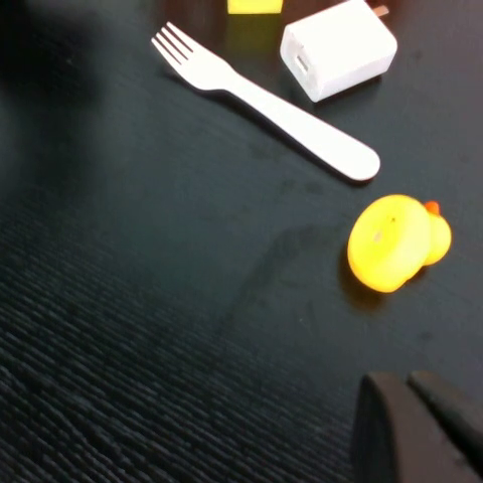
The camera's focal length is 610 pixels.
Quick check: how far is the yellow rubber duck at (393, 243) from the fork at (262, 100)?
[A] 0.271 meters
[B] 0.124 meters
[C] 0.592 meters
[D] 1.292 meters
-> [B]
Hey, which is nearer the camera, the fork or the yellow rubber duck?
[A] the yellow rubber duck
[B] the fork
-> [A]
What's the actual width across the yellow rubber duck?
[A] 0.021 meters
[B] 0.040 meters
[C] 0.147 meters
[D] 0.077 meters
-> [B]
